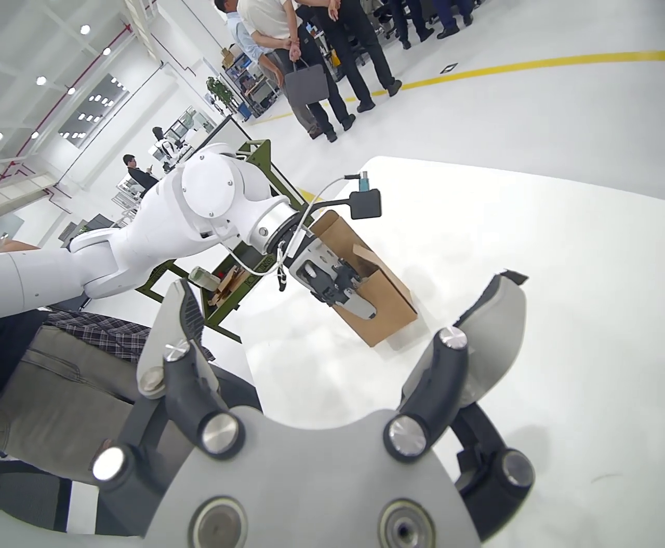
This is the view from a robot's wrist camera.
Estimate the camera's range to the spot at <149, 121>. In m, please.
4.59 metres.
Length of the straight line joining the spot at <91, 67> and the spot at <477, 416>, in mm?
6982 millimetres.
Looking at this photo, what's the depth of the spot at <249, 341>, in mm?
578 millimetres.
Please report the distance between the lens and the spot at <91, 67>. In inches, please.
161 inches.
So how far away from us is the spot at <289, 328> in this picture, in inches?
20 inches.
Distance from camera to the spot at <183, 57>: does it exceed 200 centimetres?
Yep.
